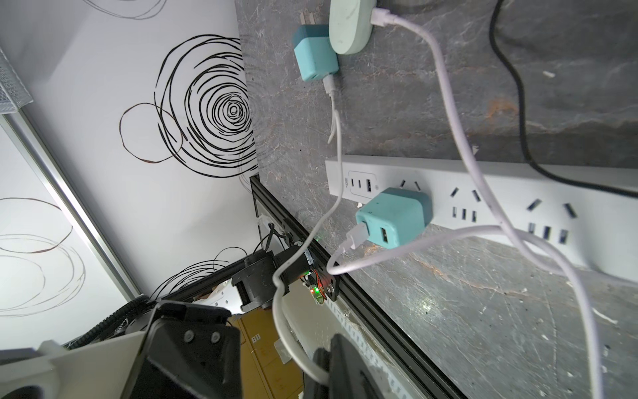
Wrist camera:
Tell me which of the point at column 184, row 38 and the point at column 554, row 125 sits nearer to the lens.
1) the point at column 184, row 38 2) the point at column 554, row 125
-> 2
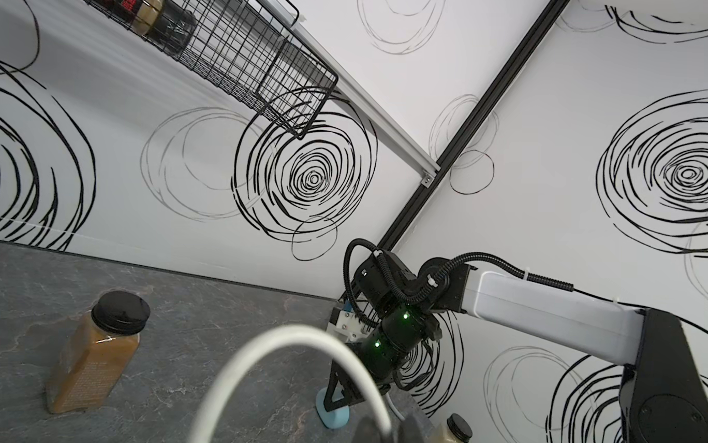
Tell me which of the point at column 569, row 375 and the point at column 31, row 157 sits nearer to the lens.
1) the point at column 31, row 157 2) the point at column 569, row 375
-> 1
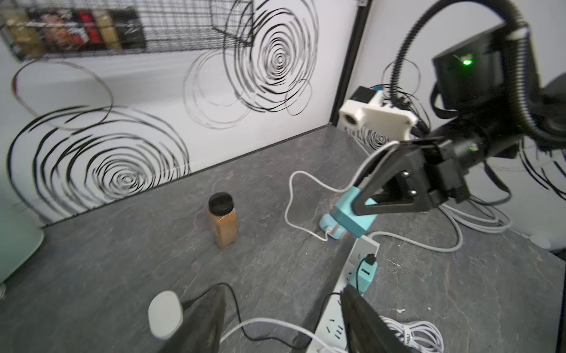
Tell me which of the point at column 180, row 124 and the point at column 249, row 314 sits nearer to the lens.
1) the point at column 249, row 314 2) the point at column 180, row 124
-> 1
